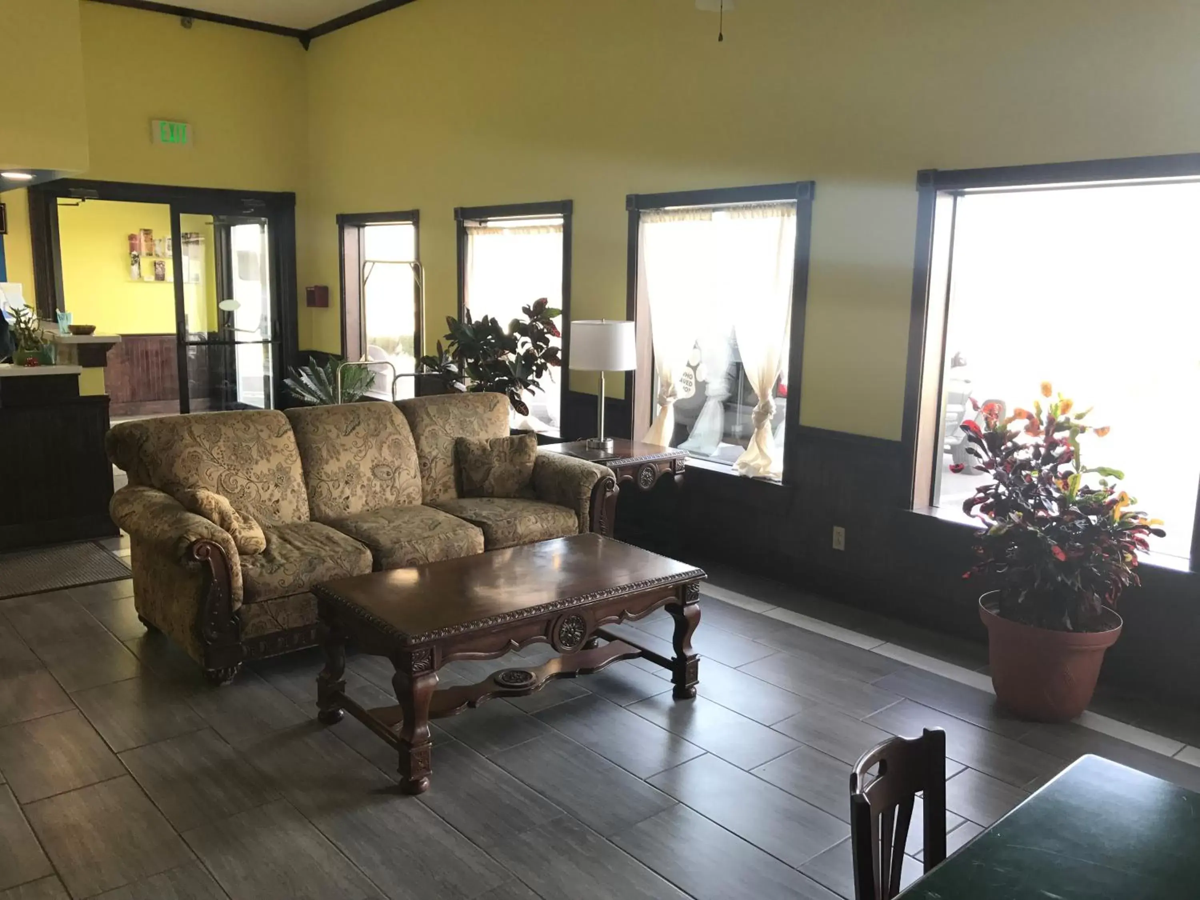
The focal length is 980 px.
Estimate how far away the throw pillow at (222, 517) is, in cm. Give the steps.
Endpoints: (187, 488), (263, 551)
True span ≈ 37.8 cm
Span in the image = √((263 − 187)² + (551 − 488)²) = 99 px
Distance from the camera = focal length × true span / span in the image = 980 × 37.8 / 99 = 374.2 cm
